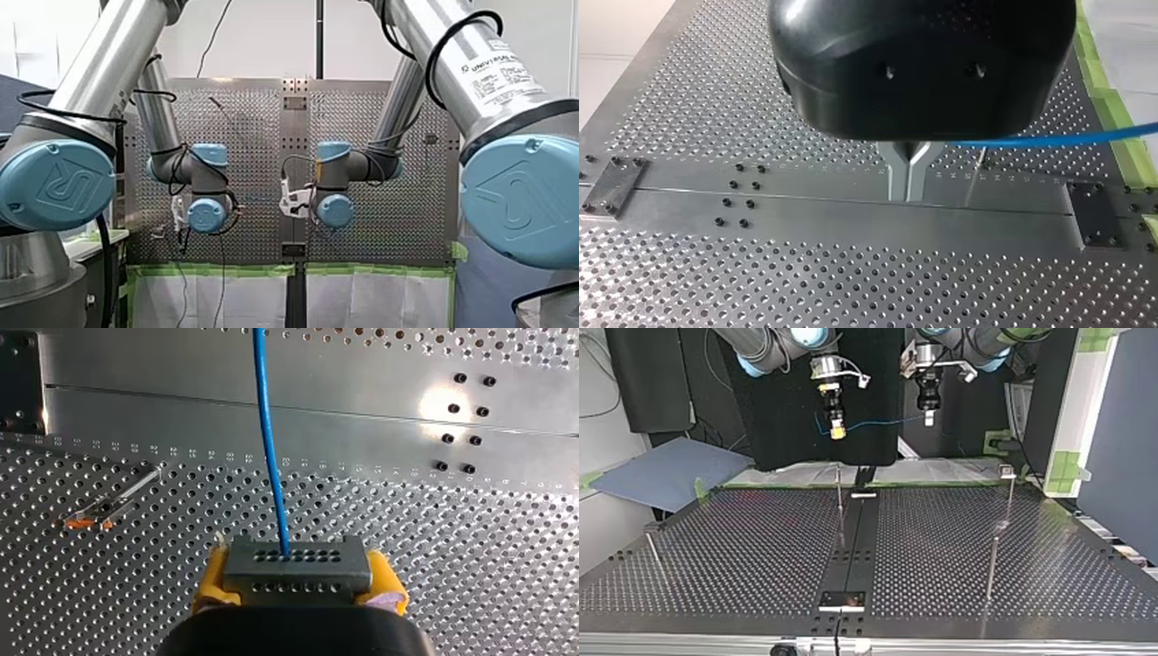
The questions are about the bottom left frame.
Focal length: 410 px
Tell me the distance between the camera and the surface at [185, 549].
Approximately 47.1 cm
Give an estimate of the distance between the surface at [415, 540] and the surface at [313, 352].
Approximately 23.5 cm
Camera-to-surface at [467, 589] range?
Approximately 49.1 cm
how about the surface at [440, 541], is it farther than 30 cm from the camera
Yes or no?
Yes
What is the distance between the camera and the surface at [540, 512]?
Approximately 46.1 cm
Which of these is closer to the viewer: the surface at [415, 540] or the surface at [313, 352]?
The surface at [313, 352]
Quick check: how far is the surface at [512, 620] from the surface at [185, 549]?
Approximately 40.3 cm
